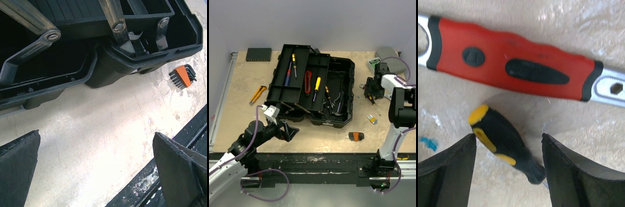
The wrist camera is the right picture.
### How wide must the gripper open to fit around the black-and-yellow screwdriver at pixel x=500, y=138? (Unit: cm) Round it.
2 cm

